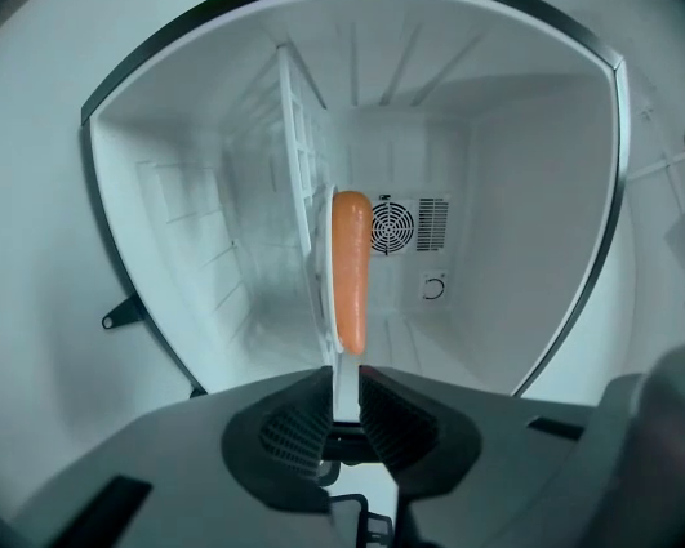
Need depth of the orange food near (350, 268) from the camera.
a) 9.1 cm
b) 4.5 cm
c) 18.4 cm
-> c)
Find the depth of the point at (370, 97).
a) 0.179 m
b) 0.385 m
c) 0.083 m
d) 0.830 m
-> a)
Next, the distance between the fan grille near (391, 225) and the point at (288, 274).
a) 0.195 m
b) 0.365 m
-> a)
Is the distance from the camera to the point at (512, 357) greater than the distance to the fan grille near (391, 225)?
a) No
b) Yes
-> a)
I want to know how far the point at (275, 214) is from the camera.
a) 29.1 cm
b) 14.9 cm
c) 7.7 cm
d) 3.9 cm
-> a)
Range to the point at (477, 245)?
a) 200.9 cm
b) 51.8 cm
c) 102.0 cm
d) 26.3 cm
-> d)
